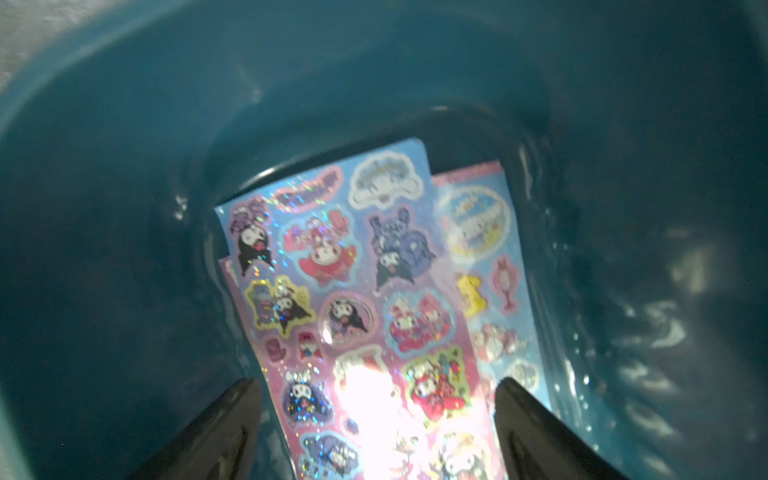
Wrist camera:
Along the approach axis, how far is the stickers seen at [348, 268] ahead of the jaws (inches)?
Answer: The stickers seen at [348, 268]: 1.1in.
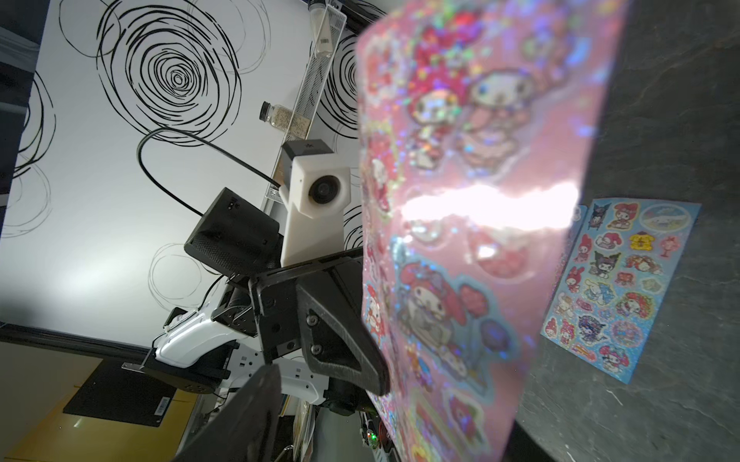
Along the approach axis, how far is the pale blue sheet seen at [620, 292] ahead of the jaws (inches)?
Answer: The pale blue sheet seen at [620, 292]: 5.9in.
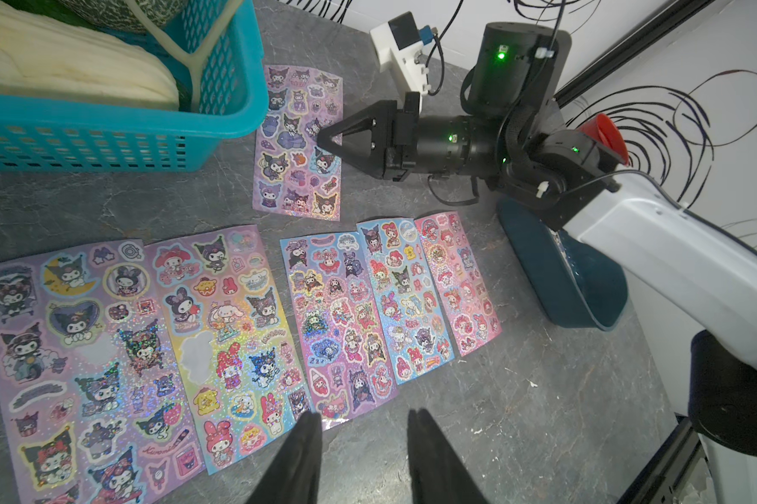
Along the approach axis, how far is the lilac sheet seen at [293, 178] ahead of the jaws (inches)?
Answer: The lilac sheet seen at [293, 178]: 9.7in.
